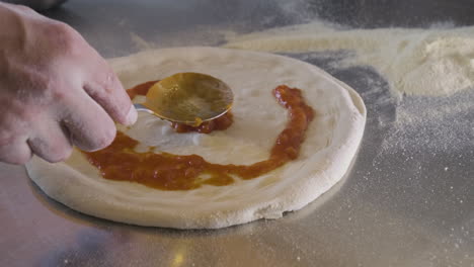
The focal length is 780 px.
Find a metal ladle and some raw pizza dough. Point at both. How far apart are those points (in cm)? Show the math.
Metal ladle: pixel (187, 98), depth ≈ 68.9 cm
Raw pizza dough: pixel (221, 145), depth ≈ 65.4 cm
Difference across the image ≈ 5.1 cm
Depth difference = 68.9 - 65.4 = 3.5 cm
Total distance = √(difference across the image² + depth difference²) = √(5.1² + 3.5²) = 6.2 cm
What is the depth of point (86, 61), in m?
0.503
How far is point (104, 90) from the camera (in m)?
0.521
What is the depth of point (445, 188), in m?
0.637
